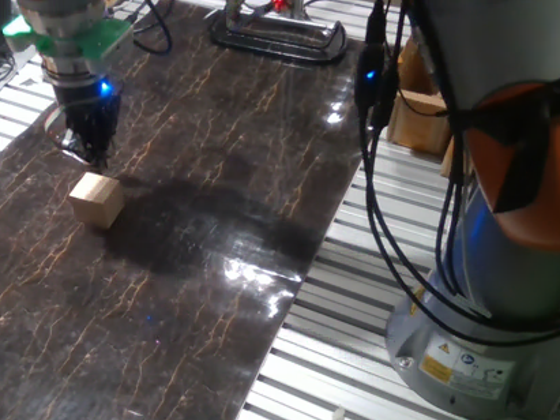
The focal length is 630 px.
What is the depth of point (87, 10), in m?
0.719
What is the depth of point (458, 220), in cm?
69.9
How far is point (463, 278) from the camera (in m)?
0.677
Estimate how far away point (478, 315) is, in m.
0.670
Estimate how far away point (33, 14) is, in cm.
71.3
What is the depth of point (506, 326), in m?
0.662
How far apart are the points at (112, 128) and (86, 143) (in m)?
0.052
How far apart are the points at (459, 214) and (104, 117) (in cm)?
48.3
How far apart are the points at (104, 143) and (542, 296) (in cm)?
59.7
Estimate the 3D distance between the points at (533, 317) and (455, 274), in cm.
8.6
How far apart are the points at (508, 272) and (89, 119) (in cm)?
55.5
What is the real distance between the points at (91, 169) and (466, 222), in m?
0.525
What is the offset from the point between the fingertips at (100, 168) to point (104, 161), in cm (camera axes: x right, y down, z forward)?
0.8, -0.9, -0.9
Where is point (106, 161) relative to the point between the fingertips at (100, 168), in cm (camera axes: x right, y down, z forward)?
1.2, -0.9, -1.1
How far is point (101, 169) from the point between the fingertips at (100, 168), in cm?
1.9
